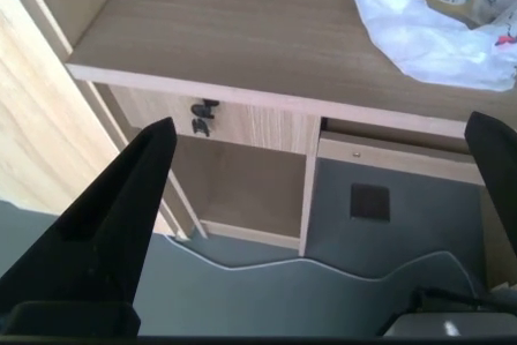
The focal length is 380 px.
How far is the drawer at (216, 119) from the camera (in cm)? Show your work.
Actual size ≈ 28.9 cm
Opposite edges: (117, 103), (317, 136)
Apparent size = √((317 − 117)² + (136 − 103)²) = 203 px
Depth = focal length × actual size ÷ apparent size = 380 × 28.9 ÷ 203 = 54.1 cm
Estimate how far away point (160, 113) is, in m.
0.549
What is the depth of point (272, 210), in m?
0.993
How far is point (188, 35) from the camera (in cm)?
49.3
